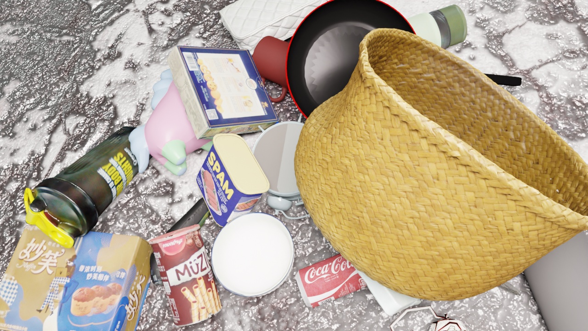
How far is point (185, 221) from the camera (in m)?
0.62
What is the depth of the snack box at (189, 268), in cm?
58.3
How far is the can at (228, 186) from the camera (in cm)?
64.4
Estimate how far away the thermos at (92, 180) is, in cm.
65.5
